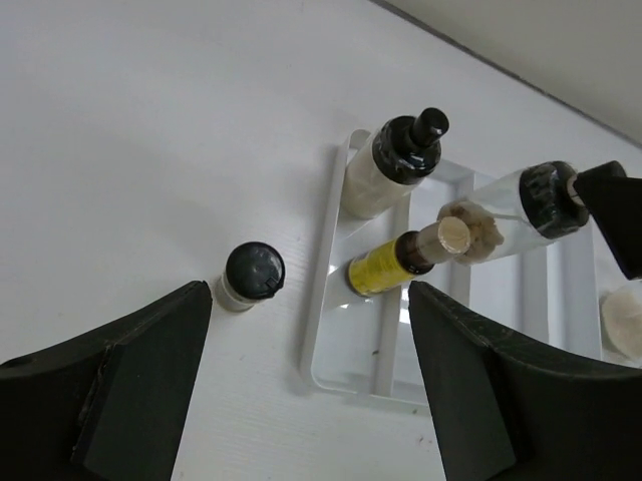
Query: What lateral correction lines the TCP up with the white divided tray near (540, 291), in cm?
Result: right by 25.7 centimetres
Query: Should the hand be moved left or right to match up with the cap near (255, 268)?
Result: left
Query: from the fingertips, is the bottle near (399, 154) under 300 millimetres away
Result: yes
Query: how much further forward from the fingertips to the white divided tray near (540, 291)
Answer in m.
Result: approx. 0.161 metres
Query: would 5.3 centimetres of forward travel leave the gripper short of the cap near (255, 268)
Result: yes
